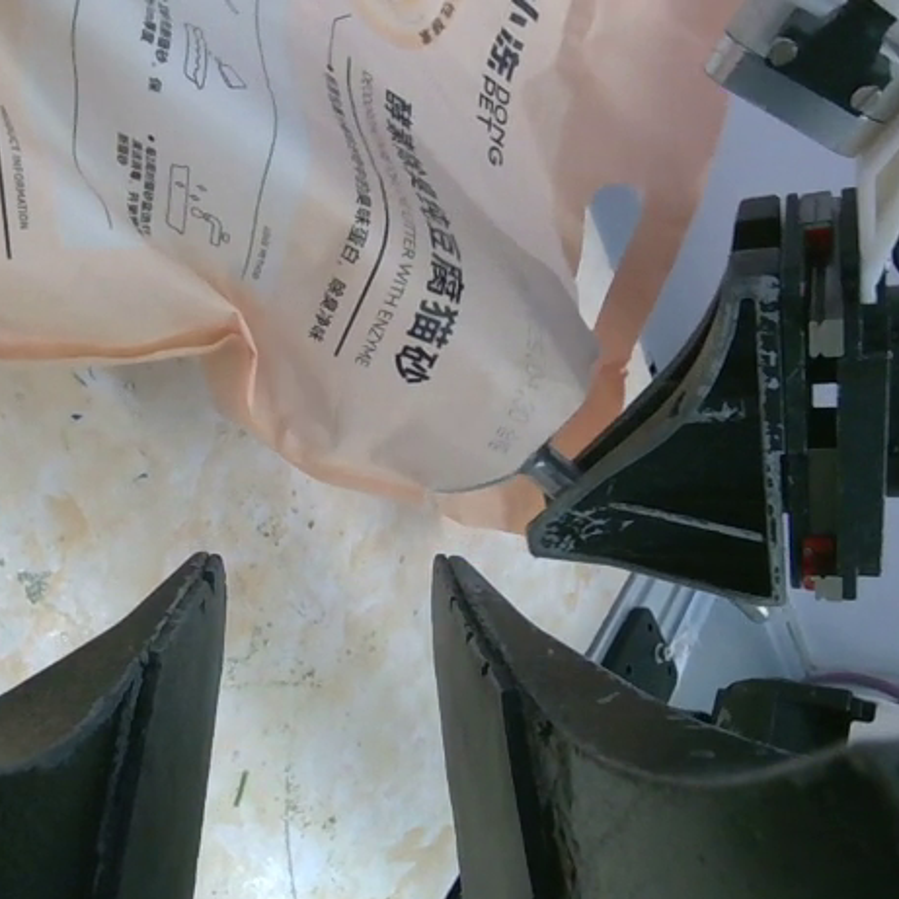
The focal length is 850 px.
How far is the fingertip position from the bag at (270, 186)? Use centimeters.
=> The distance separating the bag from the fingertips is 11.1 centimetres.
